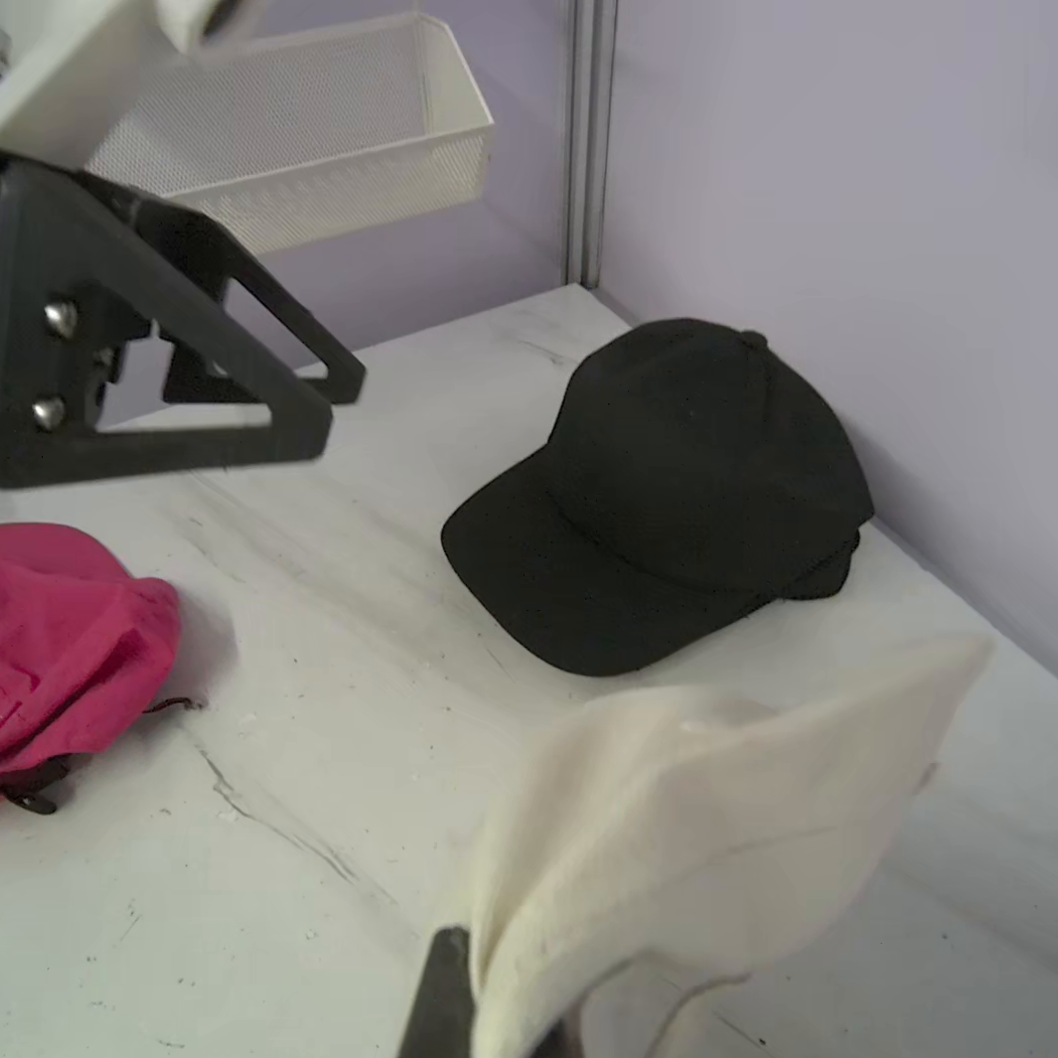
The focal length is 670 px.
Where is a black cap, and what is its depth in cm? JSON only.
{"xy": [690, 503], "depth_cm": 36.0}
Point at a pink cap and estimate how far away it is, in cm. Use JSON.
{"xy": [2, 656], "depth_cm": 40.0}
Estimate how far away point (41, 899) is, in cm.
33.1
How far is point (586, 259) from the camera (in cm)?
72.3
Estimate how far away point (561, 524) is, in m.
0.422
